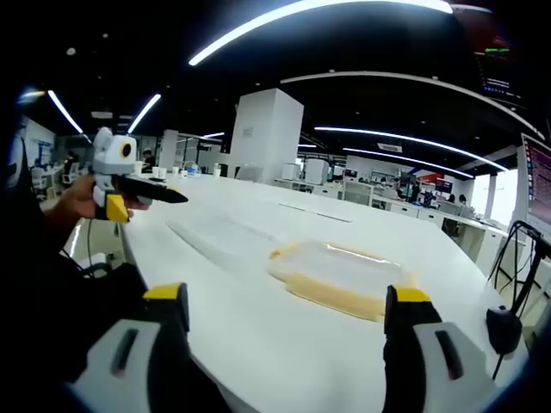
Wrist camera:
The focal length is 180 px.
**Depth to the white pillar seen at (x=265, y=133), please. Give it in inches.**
126.0

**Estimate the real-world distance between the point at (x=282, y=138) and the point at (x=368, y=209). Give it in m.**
2.934

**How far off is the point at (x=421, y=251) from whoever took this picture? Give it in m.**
0.366

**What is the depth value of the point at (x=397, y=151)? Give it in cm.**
475.4

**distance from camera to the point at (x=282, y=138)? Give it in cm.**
346.5

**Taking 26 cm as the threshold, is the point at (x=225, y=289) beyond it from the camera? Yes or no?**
No.

